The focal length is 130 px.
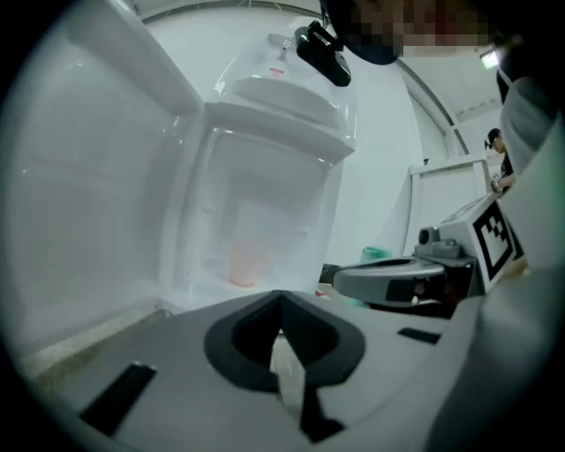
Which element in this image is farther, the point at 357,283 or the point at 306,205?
the point at 306,205

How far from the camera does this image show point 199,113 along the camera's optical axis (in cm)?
16.5

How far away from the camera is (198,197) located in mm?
219

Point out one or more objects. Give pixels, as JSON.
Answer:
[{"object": "cup", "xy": [249, 262]}]

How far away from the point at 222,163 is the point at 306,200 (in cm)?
19.1

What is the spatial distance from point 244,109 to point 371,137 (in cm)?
63.6

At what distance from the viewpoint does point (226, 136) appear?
0.223m

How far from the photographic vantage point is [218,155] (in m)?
0.227

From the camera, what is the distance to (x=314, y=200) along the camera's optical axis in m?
0.288

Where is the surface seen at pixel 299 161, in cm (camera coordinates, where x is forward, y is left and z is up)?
(26.4, -3.6, 13.6)

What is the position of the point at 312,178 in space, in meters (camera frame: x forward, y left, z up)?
(0.277, -0.066, 0.102)

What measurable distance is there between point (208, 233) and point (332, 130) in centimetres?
30.7

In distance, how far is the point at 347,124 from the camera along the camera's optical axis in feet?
0.710

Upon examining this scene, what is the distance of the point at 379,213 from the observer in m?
0.546

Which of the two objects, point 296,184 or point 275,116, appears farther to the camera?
point 296,184

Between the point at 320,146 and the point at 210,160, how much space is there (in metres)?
0.213

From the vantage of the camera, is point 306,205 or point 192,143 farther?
point 306,205

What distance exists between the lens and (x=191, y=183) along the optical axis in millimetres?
204
